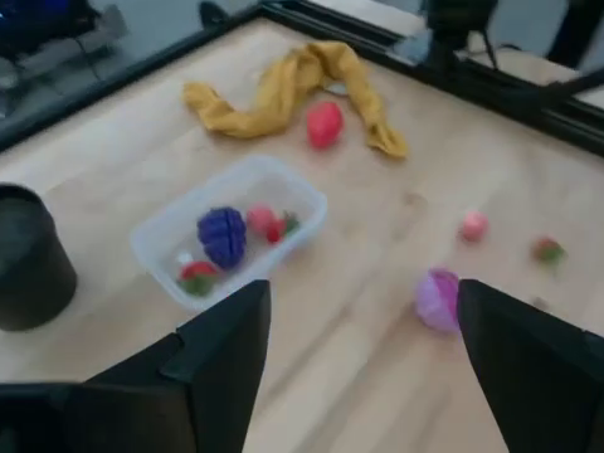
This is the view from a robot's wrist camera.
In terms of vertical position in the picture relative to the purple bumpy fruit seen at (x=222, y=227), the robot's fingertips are further down.
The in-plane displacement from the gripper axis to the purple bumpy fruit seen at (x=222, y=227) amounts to 11.8 centimetres left and 7.8 centimetres down.
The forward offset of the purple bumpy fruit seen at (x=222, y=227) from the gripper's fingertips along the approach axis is 28.1 centimetres.
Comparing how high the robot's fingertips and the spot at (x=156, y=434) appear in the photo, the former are higher.
